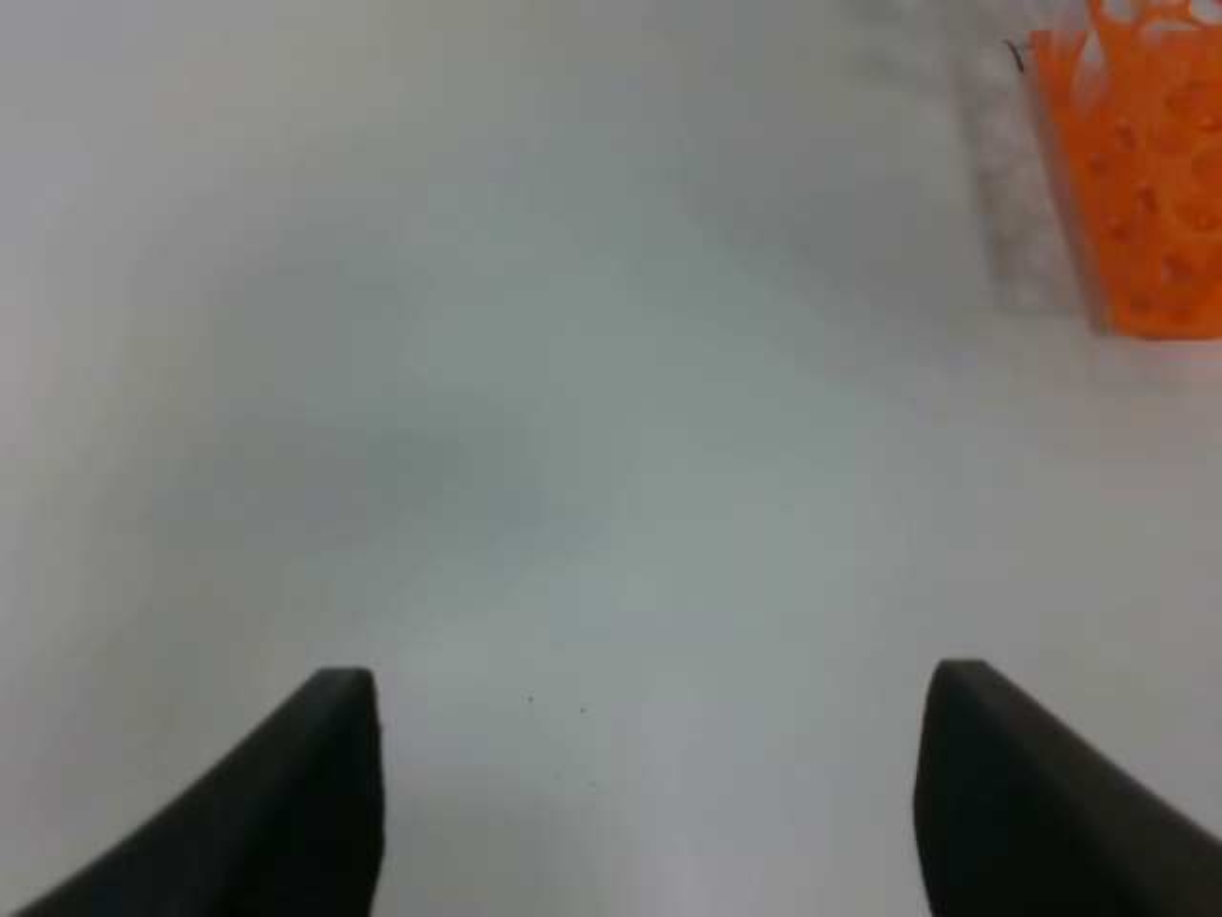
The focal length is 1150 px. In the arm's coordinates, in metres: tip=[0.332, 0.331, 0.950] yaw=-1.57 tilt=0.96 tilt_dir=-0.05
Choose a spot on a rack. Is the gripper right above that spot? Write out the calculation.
Rack: pixel (1148, 172)
Spot straight below the gripper: below the image
Error right in the image ≈ 0.203 m
Error up in the image ≈ 0.273 m
Image right, in the arm's axes = (cos(yaw), sin(yaw)) = (cos(-1.57), sin(-1.57)) = (0.001, -1.000)
Image up, in the arm's axes = (-sin(yaw), cos(yaw)) = (1.000, 0.001)
Move = error right × image right + error up × image up = 0.203 × (0.001, -1.000) + 0.273 × (1.000, 0.001) = (0.273, -0.203) m
Goal = tip + move = (0.332, 0.331) + (0.273, -0.203) = (0.605, 0.128) m
Length of the move = √(0.273² + (-0.203)²) = 0.340 m
Lined up (within 0.02 m)? 0.340 ≥ 0.02, so no
